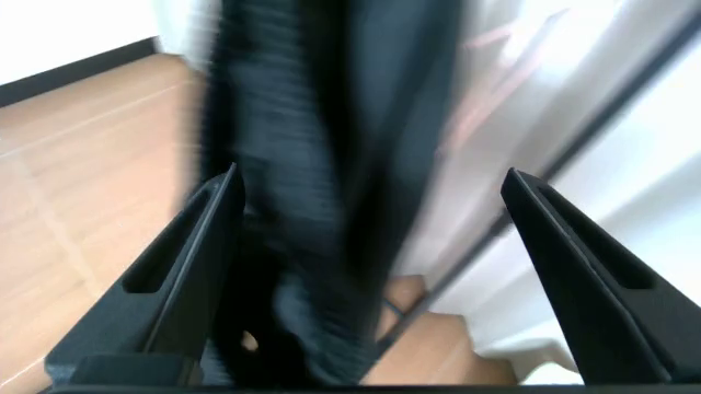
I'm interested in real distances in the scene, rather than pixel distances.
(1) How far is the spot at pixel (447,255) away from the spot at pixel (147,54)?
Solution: ~171.2 cm.
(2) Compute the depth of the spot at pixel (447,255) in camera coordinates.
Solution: ~111.5 cm.
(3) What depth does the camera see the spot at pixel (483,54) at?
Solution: ~58.5 cm.
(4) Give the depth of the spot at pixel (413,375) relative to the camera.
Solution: ~113.4 cm.
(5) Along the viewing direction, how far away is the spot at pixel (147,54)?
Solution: ~174.9 cm.
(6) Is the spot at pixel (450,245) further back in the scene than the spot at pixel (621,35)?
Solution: Yes.
